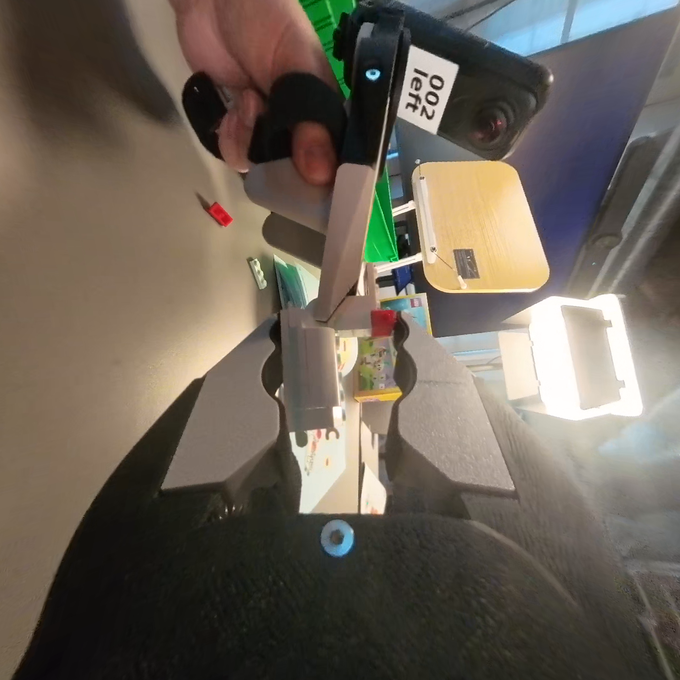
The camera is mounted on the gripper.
how about the small pale plate seen at (257, 272), is it farther than 53 cm from the camera
Yes or no?
no
Give me the range from the camera to the loose red brick seen at (219, 214).
19.3 cm
Compare the depth of the white assembly seen at (312, 375) and pixel (144, 210). Which is farther?
pixel (144, 210)
The white assembly seen at (312, 375) is how far from the small pale plate seen at (257, 272)?
15.2 cm
